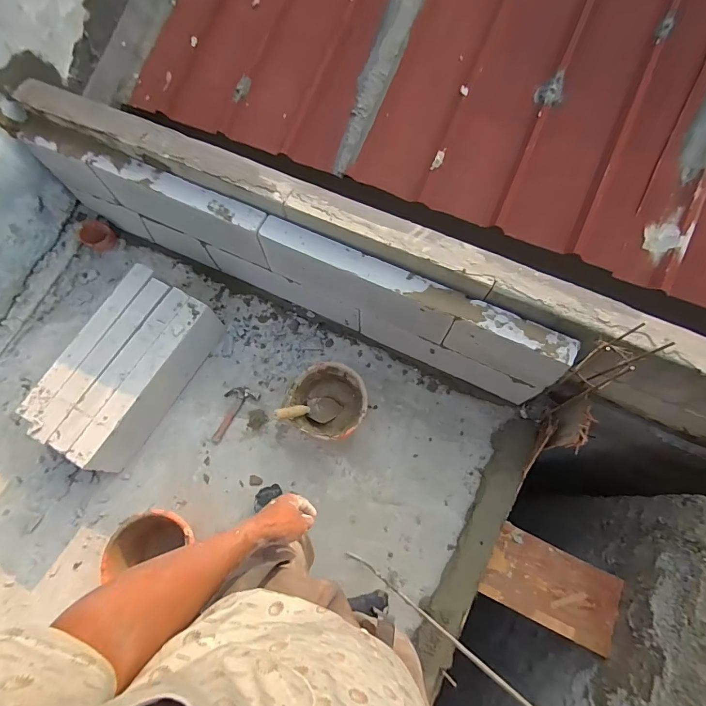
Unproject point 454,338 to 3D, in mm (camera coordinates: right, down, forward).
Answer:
(288, -41, 1106)

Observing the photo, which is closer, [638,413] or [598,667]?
[598,667]

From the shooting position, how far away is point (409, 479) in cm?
130.0

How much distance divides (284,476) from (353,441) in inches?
9.98

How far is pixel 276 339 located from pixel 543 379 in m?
0.91

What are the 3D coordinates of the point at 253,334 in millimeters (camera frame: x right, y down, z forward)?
(-374, -68, 1467)

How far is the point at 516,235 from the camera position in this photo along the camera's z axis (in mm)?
1208

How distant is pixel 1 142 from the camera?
119.7 centimetres

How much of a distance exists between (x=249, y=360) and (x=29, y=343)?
0.80m

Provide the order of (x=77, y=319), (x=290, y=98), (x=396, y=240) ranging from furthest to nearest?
(x=77, y=319)
(x=290, y=98)
(x=396, y=240)

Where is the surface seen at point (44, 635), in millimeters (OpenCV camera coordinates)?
(-213, 195, 269)

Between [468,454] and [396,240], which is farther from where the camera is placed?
[468,454]

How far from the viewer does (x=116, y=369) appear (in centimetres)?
121.2

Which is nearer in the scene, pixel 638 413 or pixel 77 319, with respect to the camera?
pixel 638 413

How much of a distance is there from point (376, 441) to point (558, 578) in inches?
26.61

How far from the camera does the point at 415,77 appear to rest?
126.0cm

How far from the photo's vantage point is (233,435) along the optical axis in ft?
4.40

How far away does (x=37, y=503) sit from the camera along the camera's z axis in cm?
126.4

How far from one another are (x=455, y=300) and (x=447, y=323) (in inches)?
2.74

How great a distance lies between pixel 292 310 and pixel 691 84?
1428 mm

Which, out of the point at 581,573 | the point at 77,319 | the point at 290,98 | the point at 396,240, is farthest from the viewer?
the point at 77,319

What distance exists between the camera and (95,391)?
46.72 inches

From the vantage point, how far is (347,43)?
4.345 feet
